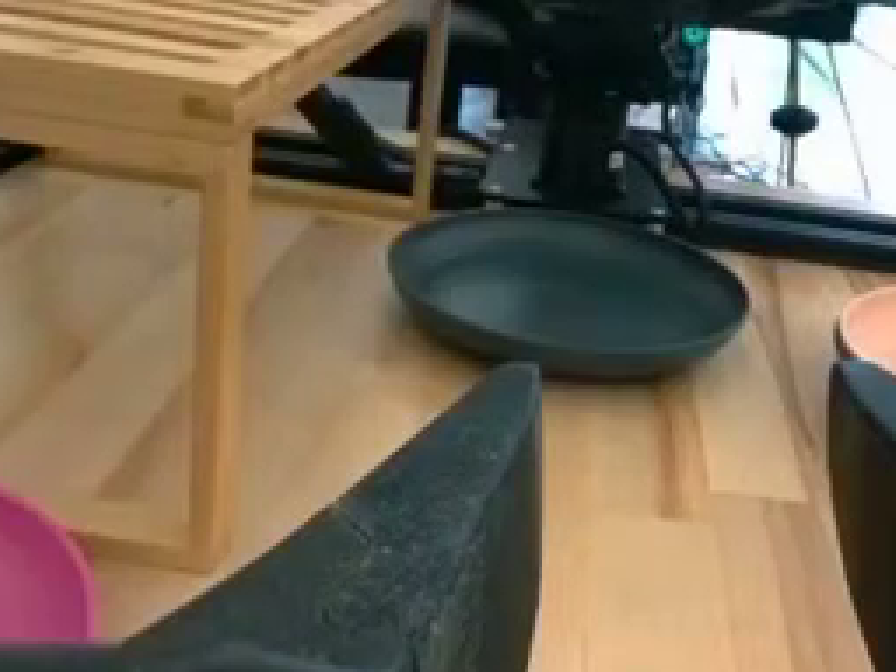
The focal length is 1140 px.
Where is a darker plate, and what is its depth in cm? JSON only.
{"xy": [572, 292], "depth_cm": 63.9}
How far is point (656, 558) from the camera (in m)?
0.42
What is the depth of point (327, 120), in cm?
74.9
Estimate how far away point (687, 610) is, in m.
0.39
